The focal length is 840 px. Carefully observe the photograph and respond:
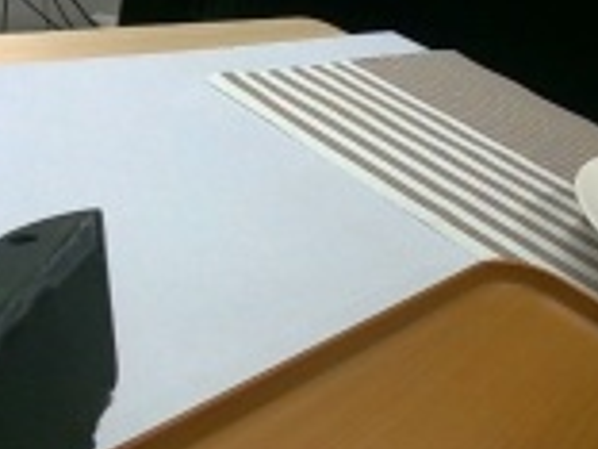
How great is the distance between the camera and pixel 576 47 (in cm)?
108.7

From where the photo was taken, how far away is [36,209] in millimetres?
389

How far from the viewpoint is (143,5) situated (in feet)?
5.414

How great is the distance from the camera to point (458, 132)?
59.3 centimetres

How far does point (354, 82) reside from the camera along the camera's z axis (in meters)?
0.635

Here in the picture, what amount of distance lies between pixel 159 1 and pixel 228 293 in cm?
135.2

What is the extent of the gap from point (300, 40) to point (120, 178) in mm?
331

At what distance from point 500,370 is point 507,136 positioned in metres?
0.298

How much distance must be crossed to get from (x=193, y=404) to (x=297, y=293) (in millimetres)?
89

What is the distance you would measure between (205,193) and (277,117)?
0.421 ft

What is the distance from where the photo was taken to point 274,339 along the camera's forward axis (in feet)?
1.131

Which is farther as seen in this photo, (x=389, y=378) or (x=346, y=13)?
(x=346, y=13)

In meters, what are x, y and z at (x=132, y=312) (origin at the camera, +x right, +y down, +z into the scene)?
(-0.066, 0.035, 0.340)

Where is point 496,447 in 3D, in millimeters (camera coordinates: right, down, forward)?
(75, 83, 311)

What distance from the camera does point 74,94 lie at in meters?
0.507

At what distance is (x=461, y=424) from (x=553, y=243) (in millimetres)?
187

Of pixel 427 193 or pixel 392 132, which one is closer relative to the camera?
pixel 427 193

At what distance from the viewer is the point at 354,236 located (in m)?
0.432

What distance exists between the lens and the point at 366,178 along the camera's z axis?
496 millimetres

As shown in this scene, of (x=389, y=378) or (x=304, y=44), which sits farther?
(x=304, y=44)

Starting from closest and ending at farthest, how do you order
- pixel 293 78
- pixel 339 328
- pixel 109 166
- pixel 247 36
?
1. pixel 339 328
2. pixel 109 166
3. pixel 293 78
4. pixel 247 36

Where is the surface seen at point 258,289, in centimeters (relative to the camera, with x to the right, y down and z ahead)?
(-1.7, 2.9, 37.3)

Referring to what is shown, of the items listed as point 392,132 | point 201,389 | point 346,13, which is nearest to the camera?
point 201,389
